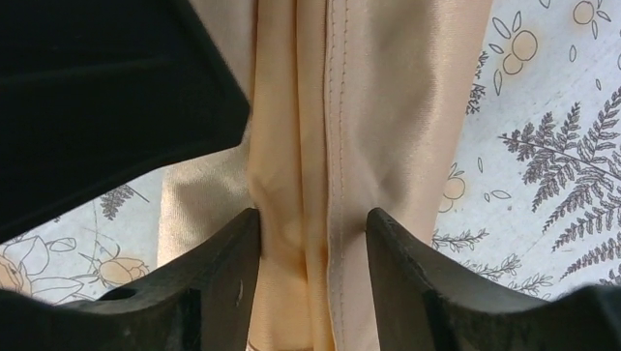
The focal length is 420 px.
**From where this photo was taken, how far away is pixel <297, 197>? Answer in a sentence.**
The camera is 14.1 cm from pixel <297, 197>.

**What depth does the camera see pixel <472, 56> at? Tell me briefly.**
Looks like 13.9 cm.

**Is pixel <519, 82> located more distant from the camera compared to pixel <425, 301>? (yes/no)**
yes

